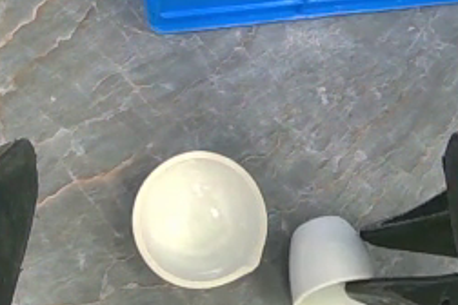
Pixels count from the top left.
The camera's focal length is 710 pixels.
Looking at this photo directly, which side of the picture is the white cup at (329, 253) on, left or right?
right

Cutting the print down the middle and keeping only the right piece, would you still have most of the white cup at (329, 253)?
yes

